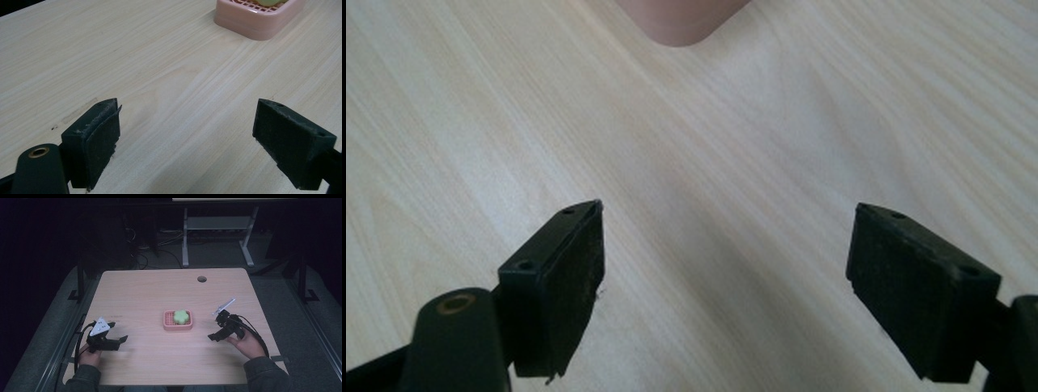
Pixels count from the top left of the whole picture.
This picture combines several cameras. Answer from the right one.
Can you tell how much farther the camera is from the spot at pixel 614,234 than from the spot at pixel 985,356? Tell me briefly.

About 8.8 cm.

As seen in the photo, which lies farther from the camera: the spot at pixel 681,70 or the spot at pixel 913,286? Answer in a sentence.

The spot at pixel 681,70 is deeper.

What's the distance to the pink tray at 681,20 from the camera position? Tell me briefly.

Depth: 14.6 cm.

